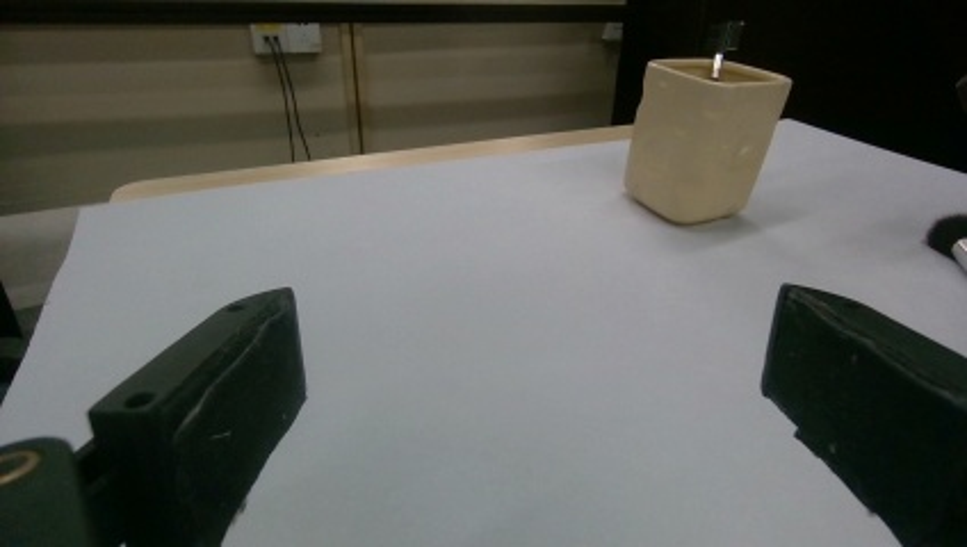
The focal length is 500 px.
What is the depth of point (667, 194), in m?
0.38
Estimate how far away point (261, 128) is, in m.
1.36
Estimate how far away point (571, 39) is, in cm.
172.5
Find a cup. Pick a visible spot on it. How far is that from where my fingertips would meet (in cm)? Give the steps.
Where the fingertips would meet: at (526, 306), depth ≈ 11.4 cm
Cup: at (705, 119), depth ≈ 33.7 cm
Forward = object depth − fingertip depth = 33.7 − 11.4 = 22.3 cm
Right of the fingertips ≈ 14.2 cm
Down from the fingertips ≈ -11.3 cm
Straight-line distance = √(forward² + right² + down²) = √(22.3² + 14.2² + (-11.3)²) = 28.8 cm
